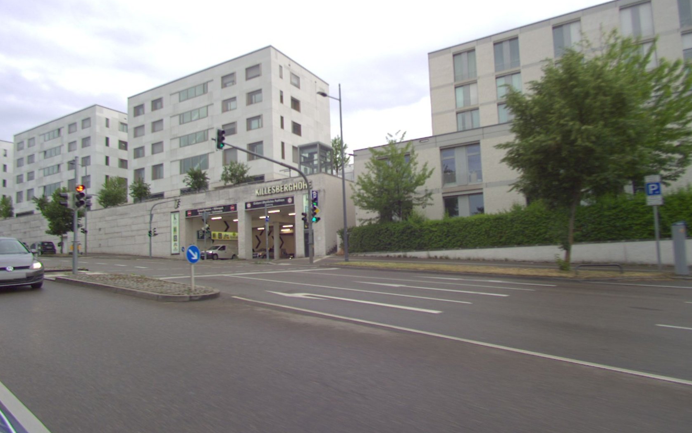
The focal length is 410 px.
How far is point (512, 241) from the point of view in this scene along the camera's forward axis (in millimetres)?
21467

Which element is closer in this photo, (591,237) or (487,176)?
(591,237)

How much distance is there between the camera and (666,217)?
17060 mm

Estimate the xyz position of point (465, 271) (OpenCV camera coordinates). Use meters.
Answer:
(4.62, 2.08, 15.98)

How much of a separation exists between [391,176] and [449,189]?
5.84 metres

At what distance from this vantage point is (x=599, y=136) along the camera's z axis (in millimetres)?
12721

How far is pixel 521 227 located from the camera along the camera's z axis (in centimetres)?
2108

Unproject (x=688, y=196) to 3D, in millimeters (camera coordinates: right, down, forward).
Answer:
(13644, -759, 16725)

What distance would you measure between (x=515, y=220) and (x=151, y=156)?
49.0m

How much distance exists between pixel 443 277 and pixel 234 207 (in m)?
30.0

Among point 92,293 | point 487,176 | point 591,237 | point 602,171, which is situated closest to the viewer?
point 92,293

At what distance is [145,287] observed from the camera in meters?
9.94

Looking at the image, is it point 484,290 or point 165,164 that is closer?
point 484,290

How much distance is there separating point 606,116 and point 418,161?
19.2 meters

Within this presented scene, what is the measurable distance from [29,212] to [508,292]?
72.8 metres

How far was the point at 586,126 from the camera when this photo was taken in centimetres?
1243

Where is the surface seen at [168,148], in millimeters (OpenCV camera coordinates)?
(-23081, -8528, 53348)

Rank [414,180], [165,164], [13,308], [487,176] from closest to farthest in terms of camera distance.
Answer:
[13,308]
[414,180]
[487,176]
[165,164]

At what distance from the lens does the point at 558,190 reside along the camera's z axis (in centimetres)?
1488

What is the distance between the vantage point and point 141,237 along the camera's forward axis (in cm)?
4731

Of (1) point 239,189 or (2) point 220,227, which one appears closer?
(1) point 239,189

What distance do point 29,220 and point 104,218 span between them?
63.5 ft

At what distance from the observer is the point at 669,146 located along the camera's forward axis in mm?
19714
